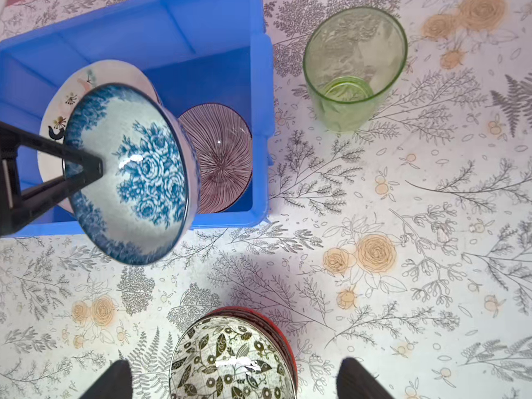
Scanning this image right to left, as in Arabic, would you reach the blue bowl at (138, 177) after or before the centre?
after
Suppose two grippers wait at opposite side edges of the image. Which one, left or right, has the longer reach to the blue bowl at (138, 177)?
right
